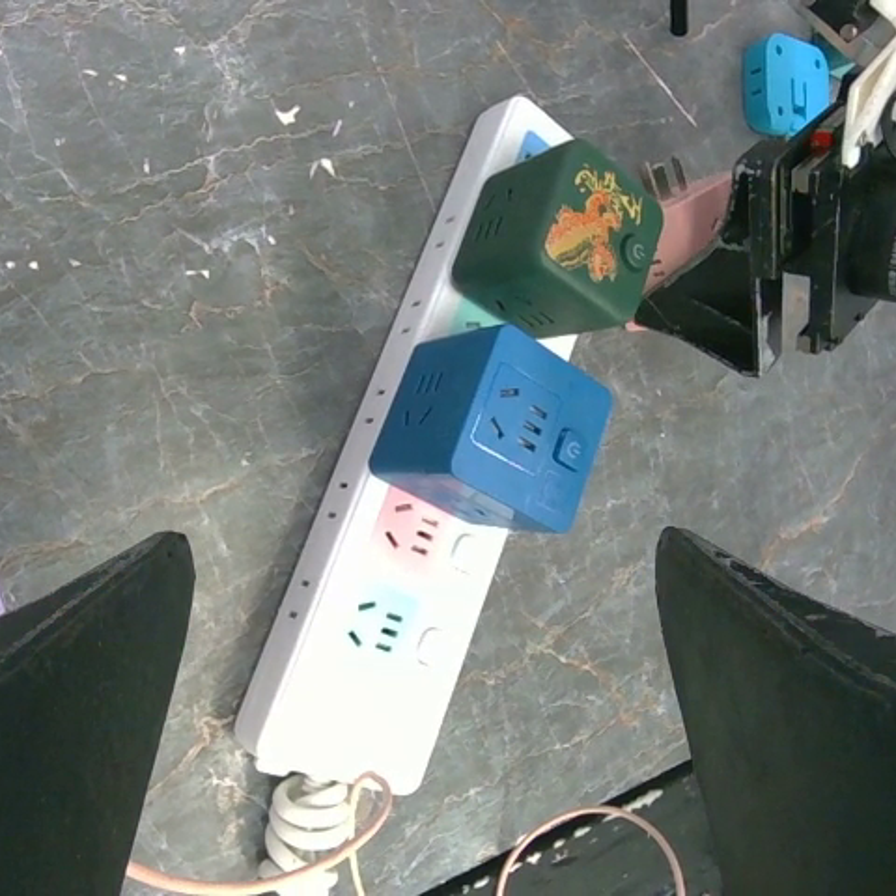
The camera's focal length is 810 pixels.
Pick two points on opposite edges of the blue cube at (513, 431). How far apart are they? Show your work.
Real size ≈ 7.9 cm
Endpoints: (398, 389), (592, 461)
Size in the image = √((592 − 398)² + (461 − 389)²) = 207 px
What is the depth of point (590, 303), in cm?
30.3
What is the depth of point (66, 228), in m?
0.285
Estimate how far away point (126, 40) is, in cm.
29.4
